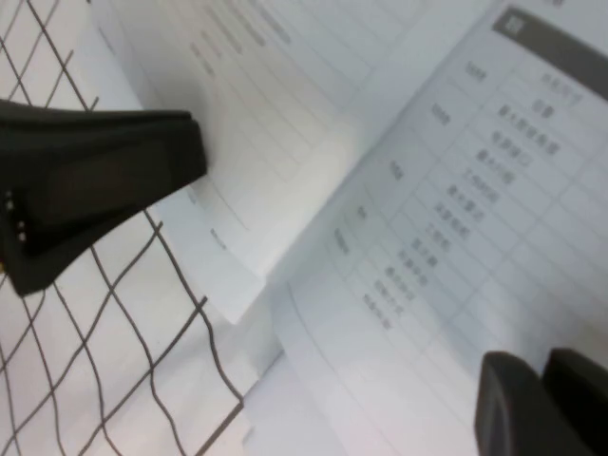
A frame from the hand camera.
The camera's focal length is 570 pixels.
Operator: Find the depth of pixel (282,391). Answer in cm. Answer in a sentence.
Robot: Relative to the camera, pixel (282,391) sits at a depth of 21.3 centimetres.
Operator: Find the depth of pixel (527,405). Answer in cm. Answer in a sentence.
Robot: Relative to the camera, pixel (527,405) sits at a depth of 9.3 centimetres.
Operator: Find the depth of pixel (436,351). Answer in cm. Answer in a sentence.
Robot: Relative to the camera, pixel (436,351) sits at a depth of 16.0 centimetres.
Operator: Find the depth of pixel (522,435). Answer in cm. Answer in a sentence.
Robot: Relative to the camera, pixel (522,435) sits at a depth of 8.5 centimetres.
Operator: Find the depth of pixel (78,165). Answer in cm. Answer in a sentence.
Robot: Relative to the camera, pixel (78,165) sits at a depth of 18.5 centimetres.
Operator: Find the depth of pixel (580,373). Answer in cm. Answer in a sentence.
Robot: Relative to the camera, pixel (580,373) sits at a depth of 10.5 centimetres.
